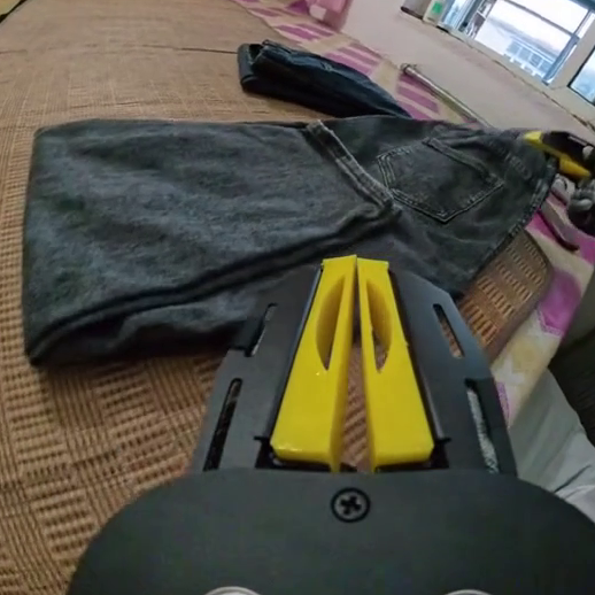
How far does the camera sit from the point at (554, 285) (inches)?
15.3
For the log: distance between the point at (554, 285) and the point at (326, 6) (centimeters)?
188.0
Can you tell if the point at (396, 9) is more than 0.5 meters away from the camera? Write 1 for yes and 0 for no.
1
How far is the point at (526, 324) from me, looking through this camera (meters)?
0.315
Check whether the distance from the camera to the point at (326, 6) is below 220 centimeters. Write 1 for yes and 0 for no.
1
